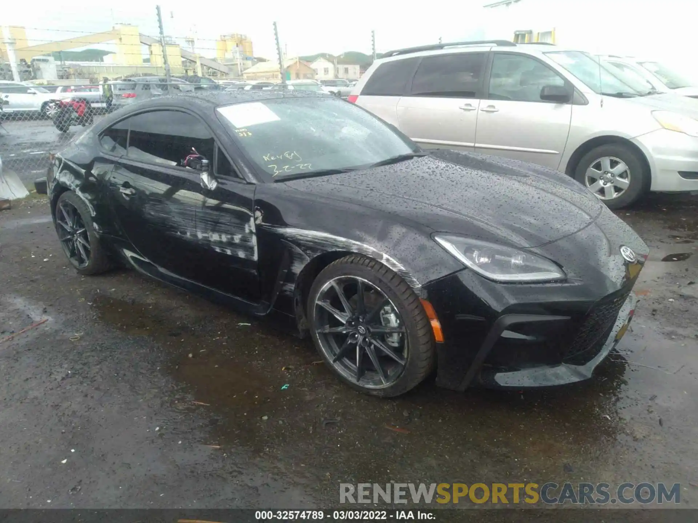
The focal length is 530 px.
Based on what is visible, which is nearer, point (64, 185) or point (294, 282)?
point (294, 282)

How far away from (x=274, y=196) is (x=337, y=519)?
61.5 inches

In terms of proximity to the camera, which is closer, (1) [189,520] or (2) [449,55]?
(1) [189,520]

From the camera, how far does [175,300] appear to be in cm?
393

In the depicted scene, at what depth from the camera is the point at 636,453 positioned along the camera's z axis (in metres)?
2.20

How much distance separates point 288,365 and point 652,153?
4344 millimetres

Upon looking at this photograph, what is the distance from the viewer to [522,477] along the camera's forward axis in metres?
2.11

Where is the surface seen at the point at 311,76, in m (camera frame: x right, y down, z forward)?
(-3.18, -15.49, 44.59)

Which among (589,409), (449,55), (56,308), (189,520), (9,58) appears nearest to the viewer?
(189,520)

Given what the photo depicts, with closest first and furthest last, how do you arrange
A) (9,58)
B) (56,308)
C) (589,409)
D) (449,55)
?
(589,409)
(56,308)
(449,55)
(9,58)

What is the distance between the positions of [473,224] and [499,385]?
70cm

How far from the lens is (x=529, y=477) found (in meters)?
2.10

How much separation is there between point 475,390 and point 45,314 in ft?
9.91

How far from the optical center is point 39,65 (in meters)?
19.6

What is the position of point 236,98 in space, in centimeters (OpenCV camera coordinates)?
(-72, -104, 341)

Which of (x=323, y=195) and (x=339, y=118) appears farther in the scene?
(x=339, y=118)

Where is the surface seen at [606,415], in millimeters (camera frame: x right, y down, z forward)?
(1169, 701, 2424)

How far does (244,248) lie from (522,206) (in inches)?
57.7

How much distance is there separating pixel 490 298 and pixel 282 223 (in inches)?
43.9

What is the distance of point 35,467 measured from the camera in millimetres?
2305

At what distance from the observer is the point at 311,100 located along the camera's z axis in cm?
369

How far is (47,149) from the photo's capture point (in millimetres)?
11305

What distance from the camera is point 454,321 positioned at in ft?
7.33
